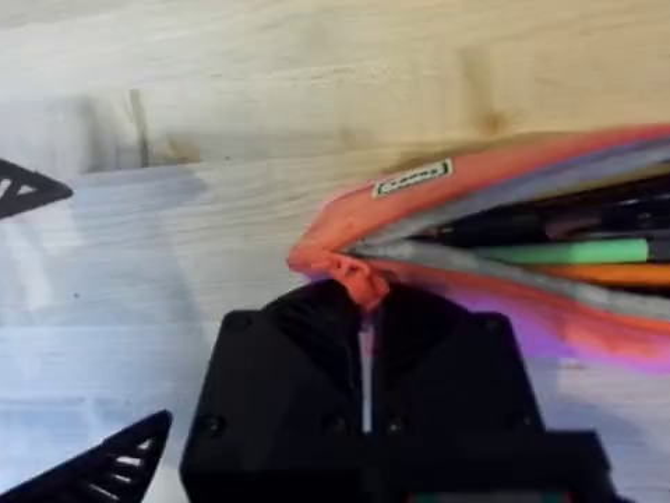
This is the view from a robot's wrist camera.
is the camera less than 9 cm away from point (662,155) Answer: no
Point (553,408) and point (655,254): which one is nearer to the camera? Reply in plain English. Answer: When point (553,408) and point (655,254) are compared by distance to the camera, the closer is point (655,254).
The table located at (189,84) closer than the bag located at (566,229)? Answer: no
